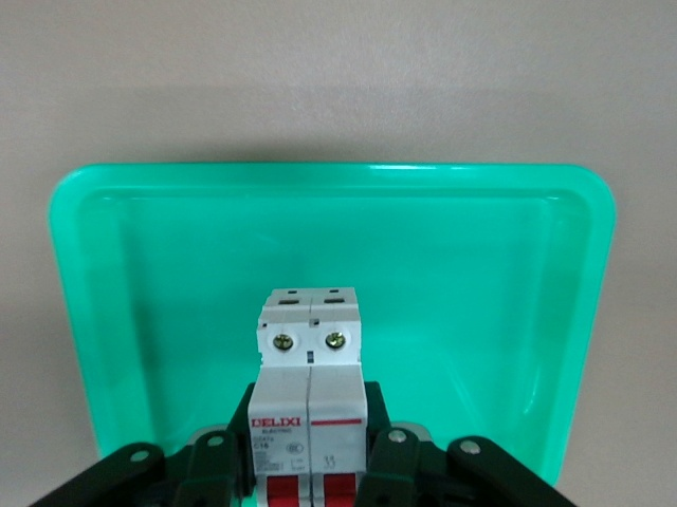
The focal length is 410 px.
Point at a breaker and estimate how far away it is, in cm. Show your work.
Pixel: (307, 411)
Edge pixels: (252, 397), (365, 397)
Apparent size = 365 - 252 = 113 px
True size: about 3.5 cm
Distance = focal length * true size / apparent size = 410 * 3.5 / 113 = 12.7 cm
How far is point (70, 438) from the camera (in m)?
0.308
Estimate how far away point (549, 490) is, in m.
0.092
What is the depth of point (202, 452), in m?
0.110
